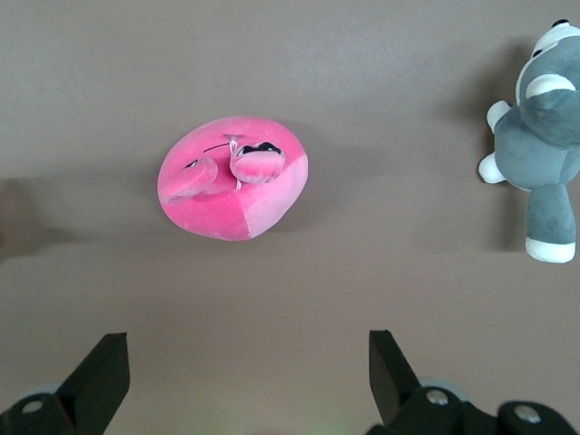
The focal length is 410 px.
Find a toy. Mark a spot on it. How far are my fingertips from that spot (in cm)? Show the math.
Where the fingertips would meet: pixel (249, 339), depth: about 16.4 cm
Toy: pixel (233, 175), depth: about 42.4 cm
Ahead = object depth - fingertip depth = 42.4 - 16.4 = 26.0 cm
Right of the fingertips: about -3.4 cm
Down from the fingertips: about -7.5 cm
Total distance = sqrt(ahead^2 + right^2 + down^2) = sqrt(26.0^2 + (-3.4)^2 + (-7.5)^2) = 27.3 cm
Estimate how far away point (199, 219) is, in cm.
45.4
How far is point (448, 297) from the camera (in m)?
0.613
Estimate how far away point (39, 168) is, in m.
0.597
